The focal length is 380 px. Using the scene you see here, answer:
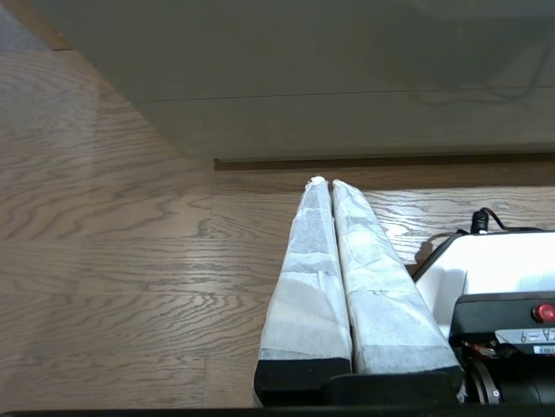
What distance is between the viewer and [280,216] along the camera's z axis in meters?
0.870

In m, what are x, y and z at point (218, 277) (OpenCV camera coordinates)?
(-0.131, 0.156, 0.856)

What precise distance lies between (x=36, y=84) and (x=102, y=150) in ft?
0.917

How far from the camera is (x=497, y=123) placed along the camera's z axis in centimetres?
67.7

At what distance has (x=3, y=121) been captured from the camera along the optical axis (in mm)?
1018

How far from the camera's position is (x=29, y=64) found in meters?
1.045

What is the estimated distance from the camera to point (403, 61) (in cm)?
50.8

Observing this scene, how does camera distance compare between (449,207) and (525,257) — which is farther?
(449,207)

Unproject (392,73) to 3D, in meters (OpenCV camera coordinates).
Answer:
(0.167, -0.194, 0.539)

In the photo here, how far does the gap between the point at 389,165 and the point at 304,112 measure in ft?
1.012

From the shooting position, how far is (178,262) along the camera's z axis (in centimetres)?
87.5

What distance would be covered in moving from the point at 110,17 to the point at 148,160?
53.3cm

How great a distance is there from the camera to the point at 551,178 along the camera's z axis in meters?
0.822

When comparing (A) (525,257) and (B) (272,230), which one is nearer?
(A) (525,257)

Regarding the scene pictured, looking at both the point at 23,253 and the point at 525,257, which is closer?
the point at 525,257

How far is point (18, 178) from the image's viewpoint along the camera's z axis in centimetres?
97.5

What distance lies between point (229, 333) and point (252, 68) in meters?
0.556

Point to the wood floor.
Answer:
(70, 231)
